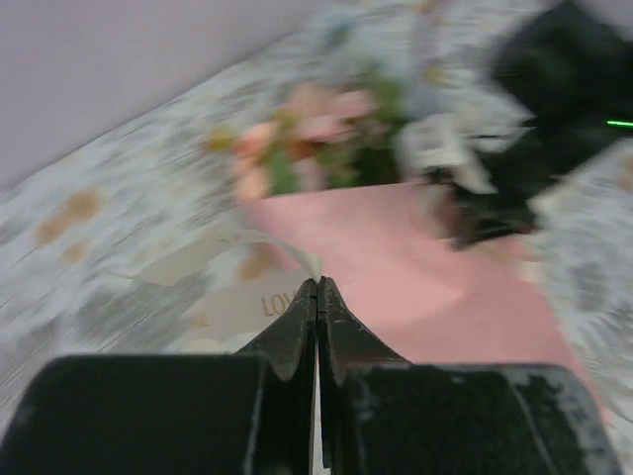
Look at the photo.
Q1. what is distance between pixel (562, 357) and pixel (117, 314)
In inches, please.
A1. Approximately 18 inches.

Q2. Pixel (172, 185): how much farther than pixel (562, 357)? In inches, please.
A2. Approximately 3 inches.

Q3. What depth would a depth sensor at the camera report for pixel (310, 86)? In inches, please.
A3. Approximately 20 inches.

Q4. What depth does the camera see pixel (135, 445) at? In inches, please.
A4. Approximately 1 inch.

Q5. what is the distance from camera to pixel (222, 93) minus the distance to pixel (117, 314)
In inches, please.
A5. Approximately 5 inches.

Q6. Distance, pixel (310, 86) to pixel (172, 185)? In inches, please.
A6. Approximately 9 inches.

Q7. Report the point-to-point distance between pixel (135, 445) and pixel (222, 93). In inches, please.
A7. Approximately 21 inches.

